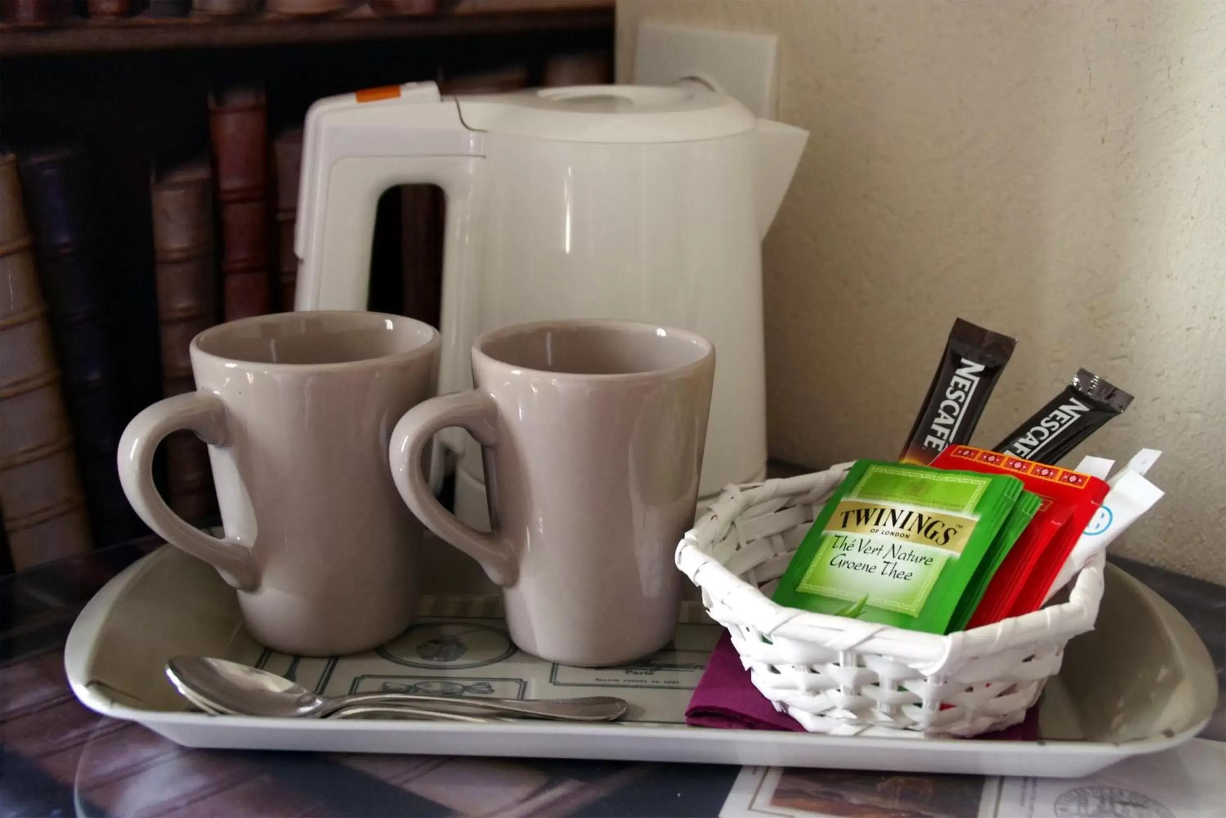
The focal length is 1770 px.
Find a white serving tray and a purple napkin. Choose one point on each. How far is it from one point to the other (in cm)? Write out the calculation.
White serving tray: pixel (476, 657), depth ≈ 59.3 cm
Purple napkin: pixel (759, 714), depth ≈ 54.0 cm
Difference in the image plane ≈ 9.1 cm
Depth difference = 59.3 − 54.0 = 5.3 cm
Total distance = √(difference in the image plane² + depth difference²) = √(9.1² + 5.3²) = 10.5 cm
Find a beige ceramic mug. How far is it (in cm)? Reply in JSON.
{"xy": [576, 478], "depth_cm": 55.1}
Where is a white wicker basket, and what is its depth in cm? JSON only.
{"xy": [864, 651], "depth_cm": 49.6}
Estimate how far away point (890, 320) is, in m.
0.73
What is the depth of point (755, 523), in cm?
59.0
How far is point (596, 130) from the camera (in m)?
0.61
